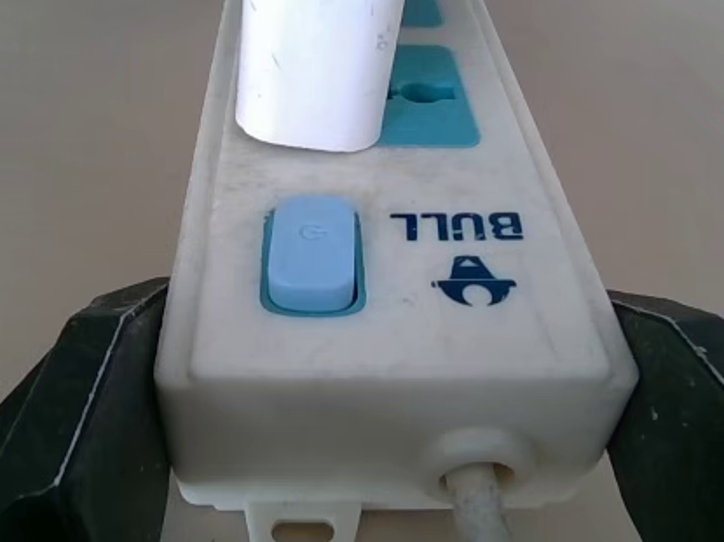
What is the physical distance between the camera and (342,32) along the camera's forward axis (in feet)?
0.279

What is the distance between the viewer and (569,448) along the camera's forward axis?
8.4 cm

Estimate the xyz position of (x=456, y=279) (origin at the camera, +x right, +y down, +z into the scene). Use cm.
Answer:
(1.1, 0.1, 8.6)

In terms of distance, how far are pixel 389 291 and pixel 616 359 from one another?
0.087 feet

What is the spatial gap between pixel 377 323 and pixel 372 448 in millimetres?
14

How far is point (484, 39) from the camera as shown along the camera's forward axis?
4.96 inches

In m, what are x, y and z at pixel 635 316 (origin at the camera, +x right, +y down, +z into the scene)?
(0.032, 0.005, 0.083)

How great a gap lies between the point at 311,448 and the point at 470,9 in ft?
0.311

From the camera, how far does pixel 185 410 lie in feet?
0.246

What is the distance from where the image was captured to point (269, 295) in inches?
3.19

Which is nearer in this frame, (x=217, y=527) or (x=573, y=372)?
(x=573, y=372)

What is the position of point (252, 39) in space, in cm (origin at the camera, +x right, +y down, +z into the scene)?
(-1.5, -3.1, 9.0)

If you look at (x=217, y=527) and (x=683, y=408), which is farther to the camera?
(x=217, y=527)

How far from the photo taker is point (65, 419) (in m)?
0.062

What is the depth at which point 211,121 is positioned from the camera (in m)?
0.102

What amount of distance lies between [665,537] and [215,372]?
0.172 ft

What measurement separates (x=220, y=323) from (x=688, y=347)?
0.051 meters

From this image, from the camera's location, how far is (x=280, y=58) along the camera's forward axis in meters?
0.088

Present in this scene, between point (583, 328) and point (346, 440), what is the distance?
30mm

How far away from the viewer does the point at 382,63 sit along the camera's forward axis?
0.305ft
